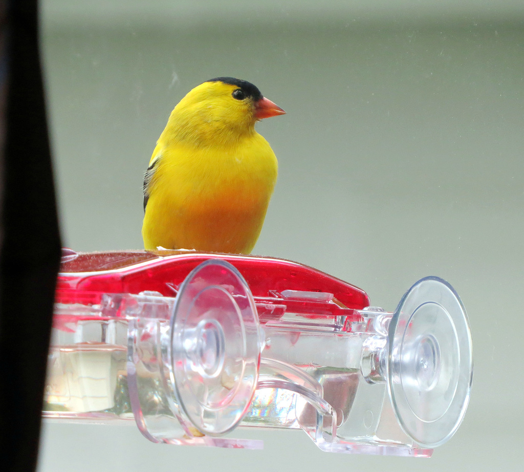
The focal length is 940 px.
Guess the length of the clear suction cup at column 215, row 347. Answer in m.
=> 0.051
How far is the yellow goldfinch at column 211, row 171 from the clear suction cup at column 215, row 347, in m?
=> 0.102
the yellow goldfinch how wide
Answer in m.
=> 0.050
Can you tell how far the clear suction cup at column 215, row 347 is from the camera, in m?
=> 0.279
Tell me the distance from the viewpoint to the clear plastic feeder tray. Answer in m.
=> 0.282
